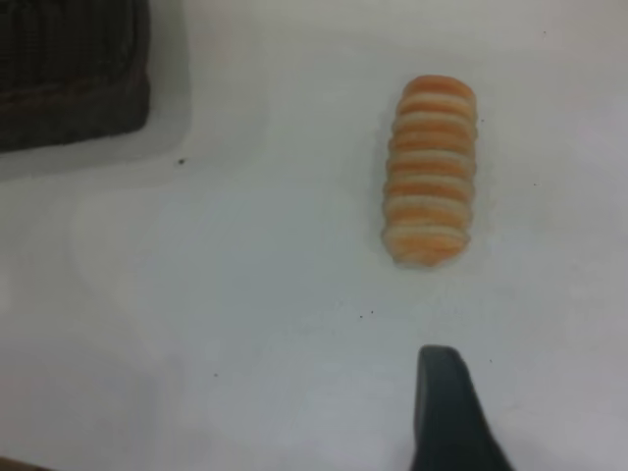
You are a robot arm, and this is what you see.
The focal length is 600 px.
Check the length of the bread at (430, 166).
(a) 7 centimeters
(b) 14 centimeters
(b)
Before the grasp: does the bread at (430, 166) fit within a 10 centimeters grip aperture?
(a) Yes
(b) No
(a)
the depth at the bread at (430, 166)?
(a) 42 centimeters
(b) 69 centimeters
(a)
